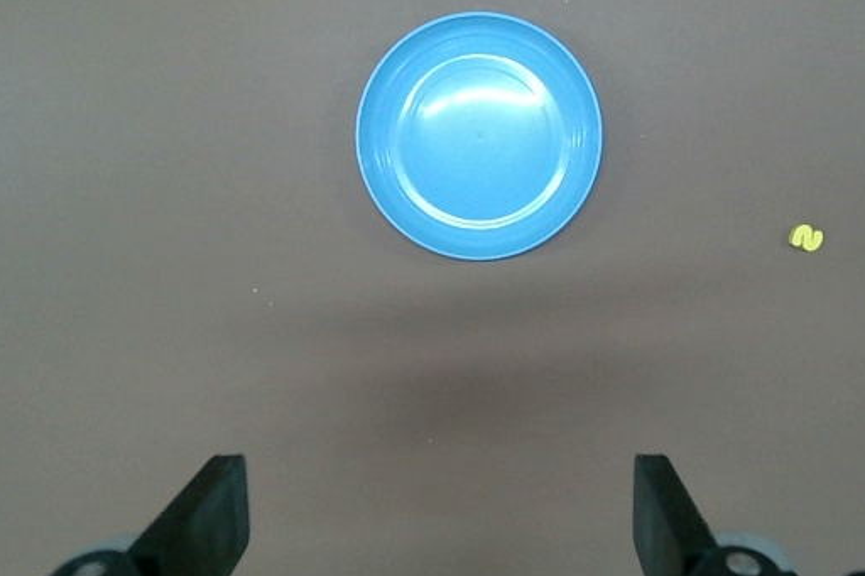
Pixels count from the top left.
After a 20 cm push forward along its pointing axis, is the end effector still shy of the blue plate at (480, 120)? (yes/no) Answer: Yes
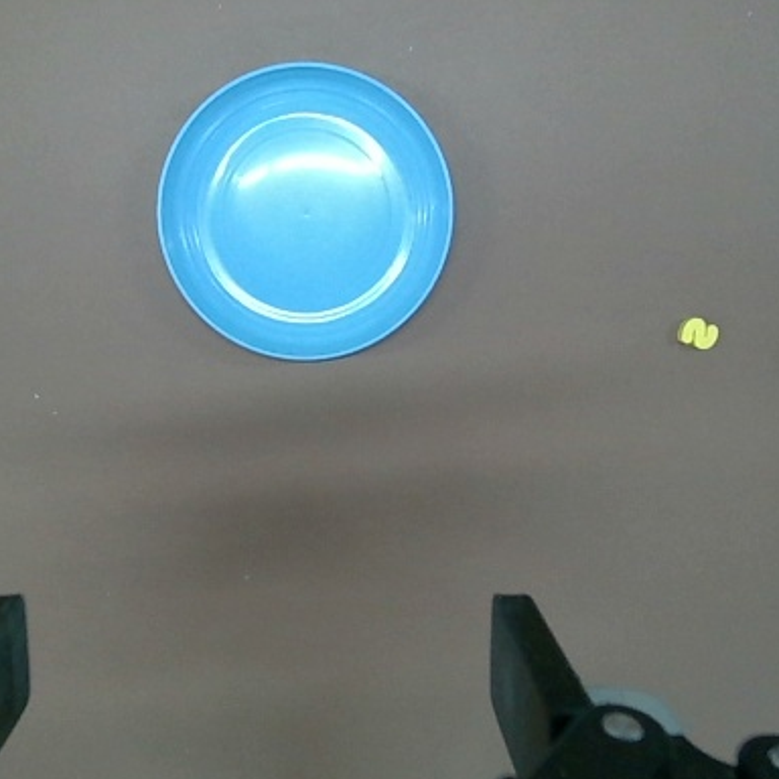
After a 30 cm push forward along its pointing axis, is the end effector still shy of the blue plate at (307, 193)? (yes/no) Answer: Yes
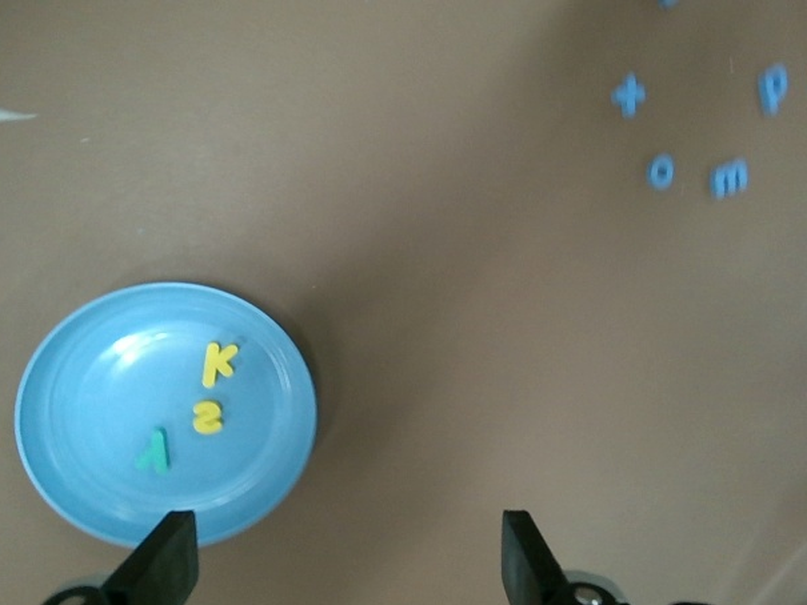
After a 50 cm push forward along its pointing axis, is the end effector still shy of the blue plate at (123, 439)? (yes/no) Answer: No
